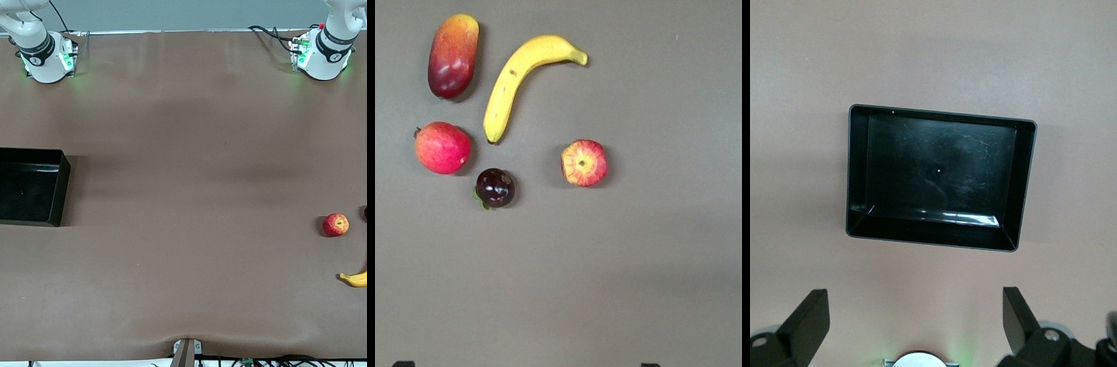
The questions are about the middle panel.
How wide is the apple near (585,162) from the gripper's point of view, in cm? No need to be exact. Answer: 7
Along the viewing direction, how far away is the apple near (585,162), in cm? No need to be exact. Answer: 54
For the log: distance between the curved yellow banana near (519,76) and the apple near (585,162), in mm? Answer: 159
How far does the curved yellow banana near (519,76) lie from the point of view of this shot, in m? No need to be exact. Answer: 0.55
